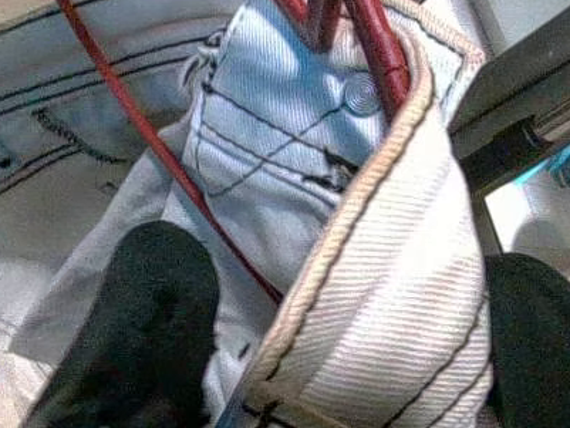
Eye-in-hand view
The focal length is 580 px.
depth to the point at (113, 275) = 77 mm
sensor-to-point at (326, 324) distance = 67 mm
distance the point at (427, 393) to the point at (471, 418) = 9 mm
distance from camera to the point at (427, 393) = 74 mm
